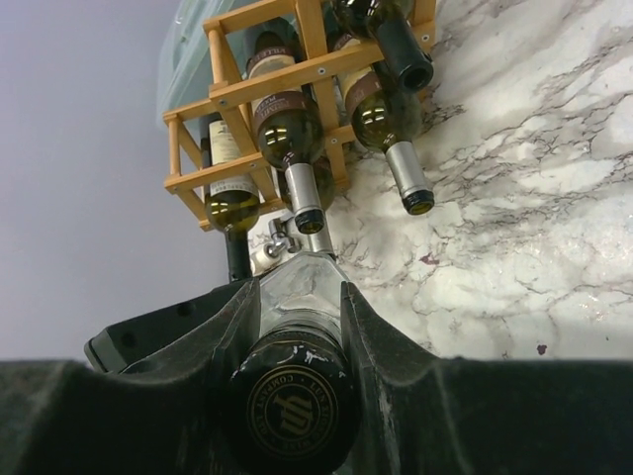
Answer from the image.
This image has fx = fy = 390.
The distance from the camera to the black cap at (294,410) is 0.084 meters.
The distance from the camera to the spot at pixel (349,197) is 0.572 meters.
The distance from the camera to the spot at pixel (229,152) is 0.525 meters.
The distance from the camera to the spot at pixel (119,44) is 0.755 meters.
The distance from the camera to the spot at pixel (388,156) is 0.382 meters.
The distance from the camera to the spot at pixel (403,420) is 0.051 meters.
